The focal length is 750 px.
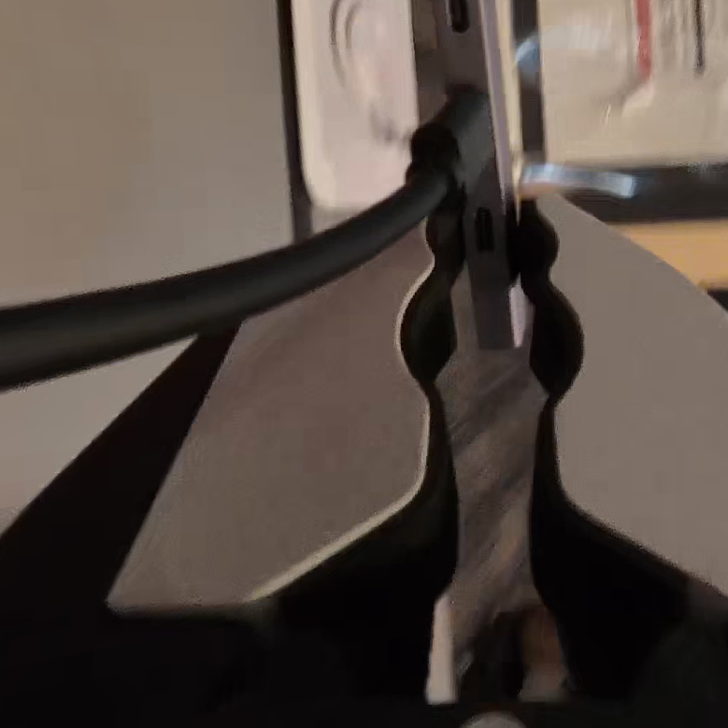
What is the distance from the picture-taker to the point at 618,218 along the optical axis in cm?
40.0

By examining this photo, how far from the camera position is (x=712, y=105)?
37.8 centimetres

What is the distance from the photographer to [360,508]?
7.6cm

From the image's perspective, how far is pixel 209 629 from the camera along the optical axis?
7.0 centimetres

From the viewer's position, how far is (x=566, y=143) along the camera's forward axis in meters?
0.394

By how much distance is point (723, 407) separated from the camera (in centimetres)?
7.9

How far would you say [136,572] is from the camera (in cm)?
7.5
